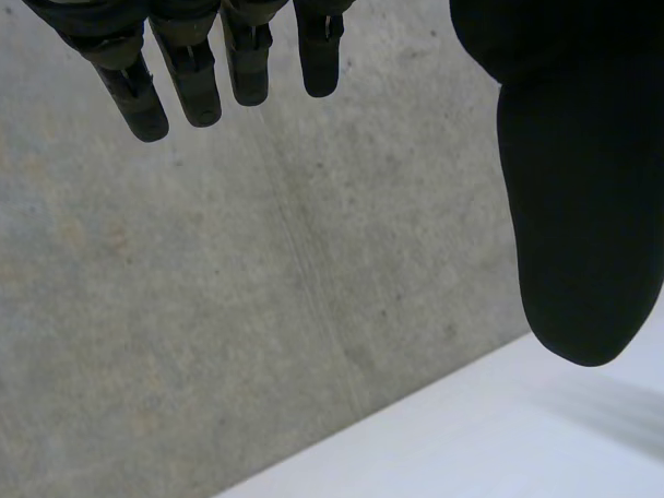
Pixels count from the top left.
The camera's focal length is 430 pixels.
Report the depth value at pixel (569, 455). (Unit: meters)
about 0.477m
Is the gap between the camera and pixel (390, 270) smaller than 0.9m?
yes
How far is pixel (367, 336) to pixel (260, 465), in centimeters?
about 26.5cm
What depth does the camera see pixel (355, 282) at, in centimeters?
about 72.3cm
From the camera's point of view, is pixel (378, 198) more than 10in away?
yes
